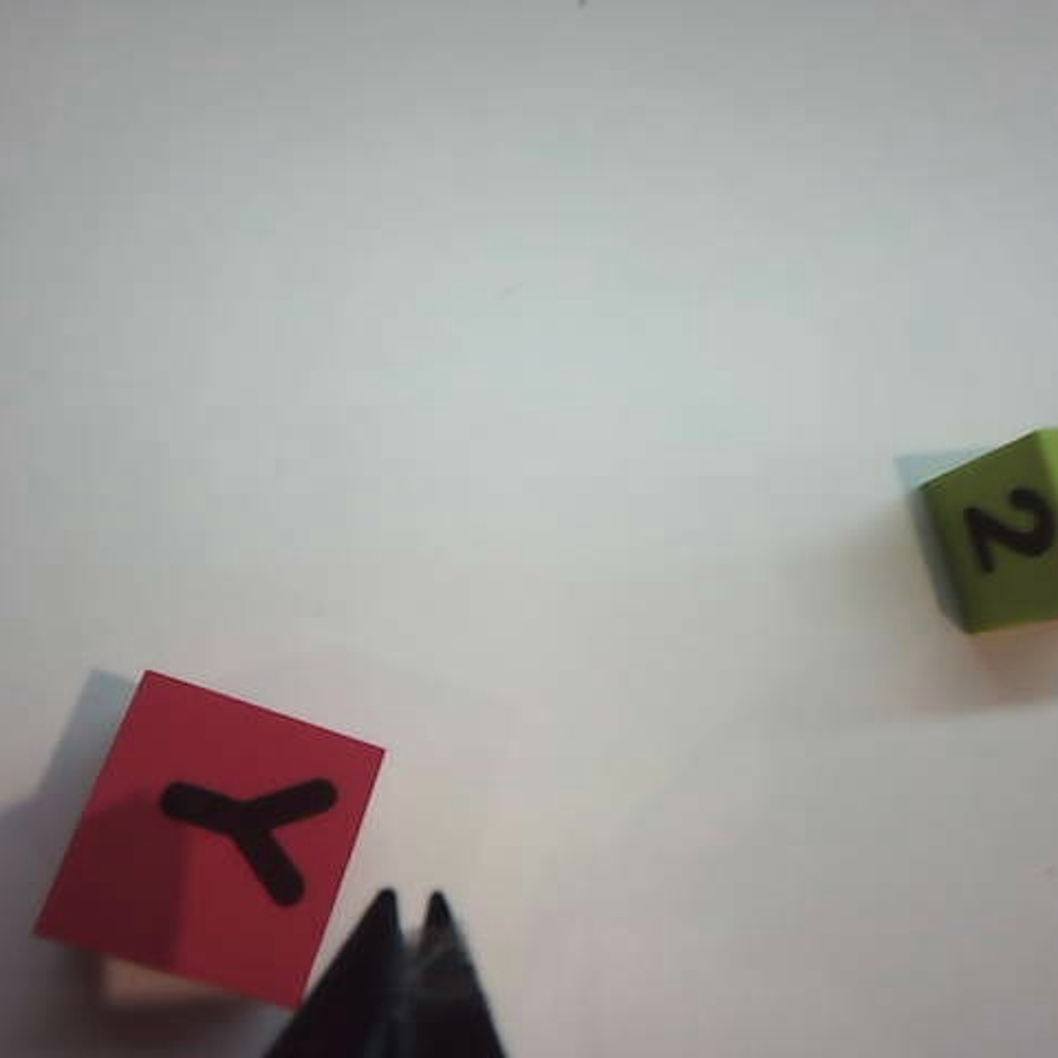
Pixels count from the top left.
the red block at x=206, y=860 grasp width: 4.9 centimeters
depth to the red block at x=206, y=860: 18.9 centimeters
